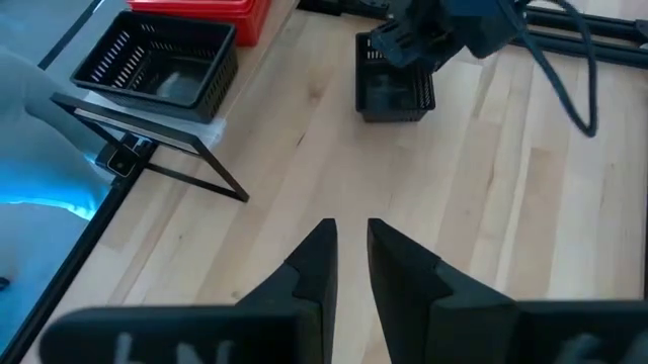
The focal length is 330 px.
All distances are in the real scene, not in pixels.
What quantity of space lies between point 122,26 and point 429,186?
0.446 metres

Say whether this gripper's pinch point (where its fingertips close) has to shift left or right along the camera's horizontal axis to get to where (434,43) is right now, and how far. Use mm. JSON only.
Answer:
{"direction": "right", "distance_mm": 112}

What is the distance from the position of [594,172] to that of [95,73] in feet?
2.127

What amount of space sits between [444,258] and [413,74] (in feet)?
0.988

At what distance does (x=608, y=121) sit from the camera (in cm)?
47.9

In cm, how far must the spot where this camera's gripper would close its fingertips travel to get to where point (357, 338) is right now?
34.1

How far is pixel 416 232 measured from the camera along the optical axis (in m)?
0.446

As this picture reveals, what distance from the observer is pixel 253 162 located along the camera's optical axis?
1.697 feet

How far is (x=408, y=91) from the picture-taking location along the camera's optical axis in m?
0.536

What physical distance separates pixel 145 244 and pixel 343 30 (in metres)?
0.496

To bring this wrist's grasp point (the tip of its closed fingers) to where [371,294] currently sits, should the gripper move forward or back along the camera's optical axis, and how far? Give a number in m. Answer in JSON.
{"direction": "forward", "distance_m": 0.310}

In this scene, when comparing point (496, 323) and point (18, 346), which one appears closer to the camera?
point (496, 323)

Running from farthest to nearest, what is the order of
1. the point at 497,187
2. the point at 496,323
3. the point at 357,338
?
1. the point at 497,187
2. the point at 357,338
3. the point at 496,323

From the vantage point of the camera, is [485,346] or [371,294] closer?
[485,346]

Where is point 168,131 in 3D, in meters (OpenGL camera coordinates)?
(-0.166, 0.051, -0.347)

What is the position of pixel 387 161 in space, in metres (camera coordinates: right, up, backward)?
(0.094, 0.028, -0.494)

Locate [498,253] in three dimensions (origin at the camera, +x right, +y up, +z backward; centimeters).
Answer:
(22.6, -9.6, -42.4)

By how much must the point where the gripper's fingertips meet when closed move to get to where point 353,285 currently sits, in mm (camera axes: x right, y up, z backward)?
(27, -119, -316)

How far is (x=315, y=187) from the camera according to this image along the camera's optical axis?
0.489 m

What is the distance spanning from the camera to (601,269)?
1.321 ft

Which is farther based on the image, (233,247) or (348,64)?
(348,64)

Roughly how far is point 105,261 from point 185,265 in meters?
0.125

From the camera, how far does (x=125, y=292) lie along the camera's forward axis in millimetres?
452

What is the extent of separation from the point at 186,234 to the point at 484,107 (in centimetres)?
49.3

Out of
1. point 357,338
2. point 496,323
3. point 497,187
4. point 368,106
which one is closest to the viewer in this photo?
point 496,323

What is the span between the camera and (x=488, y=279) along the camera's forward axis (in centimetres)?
41.2

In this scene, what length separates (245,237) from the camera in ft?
1.532
